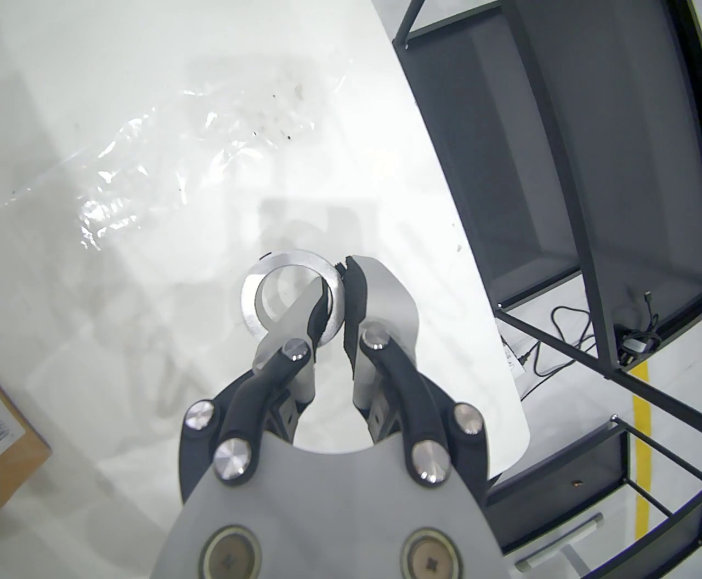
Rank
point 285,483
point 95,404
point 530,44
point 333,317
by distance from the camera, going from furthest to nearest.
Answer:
point 530,44 → point 95,404 → point 333,317 → point 285,483

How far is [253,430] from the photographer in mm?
64

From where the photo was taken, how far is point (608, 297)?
0.419 m

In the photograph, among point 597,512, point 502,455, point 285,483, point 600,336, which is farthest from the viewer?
point 597,512

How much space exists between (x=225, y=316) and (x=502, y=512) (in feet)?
4.785

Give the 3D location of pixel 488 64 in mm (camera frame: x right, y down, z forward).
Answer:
(388, -572, 644)

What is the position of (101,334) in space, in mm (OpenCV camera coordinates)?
(-143, 32, 150)

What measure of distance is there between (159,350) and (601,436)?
1568 millimetres

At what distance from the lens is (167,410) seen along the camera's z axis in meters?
0.166

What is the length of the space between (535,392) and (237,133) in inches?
48.26

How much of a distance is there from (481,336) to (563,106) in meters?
0.404

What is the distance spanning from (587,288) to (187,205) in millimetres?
585

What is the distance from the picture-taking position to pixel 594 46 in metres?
0.342

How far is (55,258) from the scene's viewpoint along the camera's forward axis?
0.137 metres

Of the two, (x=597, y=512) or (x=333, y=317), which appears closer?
(x=333, y=317)

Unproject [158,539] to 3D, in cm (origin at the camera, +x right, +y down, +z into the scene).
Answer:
(-14.8, 20.9, 19.3)

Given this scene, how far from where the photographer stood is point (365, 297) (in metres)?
0.100

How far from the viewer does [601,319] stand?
42.9 centimetres

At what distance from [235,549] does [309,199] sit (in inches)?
5.44

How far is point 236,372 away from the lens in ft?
0.542

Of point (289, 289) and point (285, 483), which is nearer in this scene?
point (285, 483)

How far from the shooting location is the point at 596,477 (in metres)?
0.987

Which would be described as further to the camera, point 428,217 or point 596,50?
point 596,50
